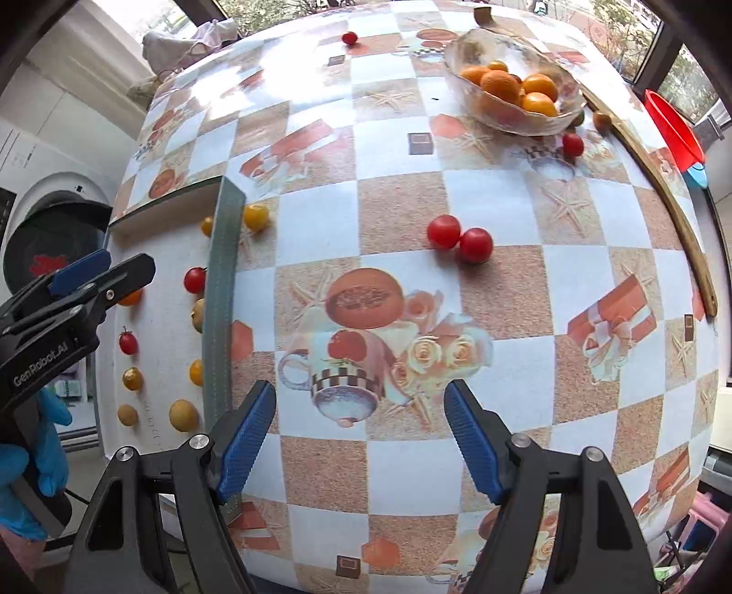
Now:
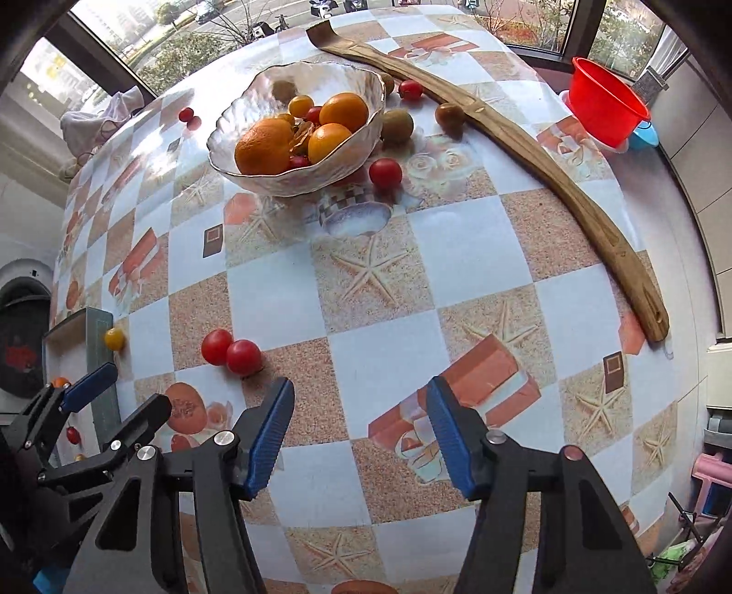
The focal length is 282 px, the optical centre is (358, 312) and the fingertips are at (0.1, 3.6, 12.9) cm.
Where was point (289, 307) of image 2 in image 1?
[510, 215]
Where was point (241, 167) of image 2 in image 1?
[494, 93]
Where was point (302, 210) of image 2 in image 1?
[511, 147]
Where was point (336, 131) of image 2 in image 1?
[549, 101]
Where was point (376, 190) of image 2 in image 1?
[564, 154]
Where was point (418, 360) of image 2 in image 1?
[598, 278]
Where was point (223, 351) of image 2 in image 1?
[456, 235]
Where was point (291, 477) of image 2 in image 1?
[497, 372]
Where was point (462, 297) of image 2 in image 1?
[619, 243]
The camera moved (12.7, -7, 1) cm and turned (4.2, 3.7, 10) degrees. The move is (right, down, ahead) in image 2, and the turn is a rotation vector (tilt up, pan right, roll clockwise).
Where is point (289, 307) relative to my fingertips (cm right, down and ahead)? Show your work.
Match in image 1: (510, 215)
Lens distortion: too large to triangulate
Depth ≈ 17.3 cm
Right of the camera = (x - centre x) × depth / focal length = (289 - 358) × 17.3 / 282 = -4.2 cm
Down from the camera = (y - centre y) × depth / focal length = (307 - 312) × 17.3 / 282 = -0.3 cm
From the fingertips = (right, down, depth) - fingertips = (-4.2, -0.3, 17.3) - (0.1, 3.6, 12.9) = (-4.3, -3.9, 4.4) cm
Is that point where the fingertips would close? no
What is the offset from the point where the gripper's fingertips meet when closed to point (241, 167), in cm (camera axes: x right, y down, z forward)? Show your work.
Match in image 1: (494, 93)
Lens distortion: too large to triangulate
Depth ≈ 14.0 cm
Right of the camera ≈ -6.9 cm
Down from the camera ≈ -8.6 cm
From the fingertips = (right, down, depth) - fingertips = (-6.9, -8.6, 14.0) - (0.1, 3.6, 12.9) = (-7.0, -12.2, 1.1) cm
Is that point where the fingertips would close? no
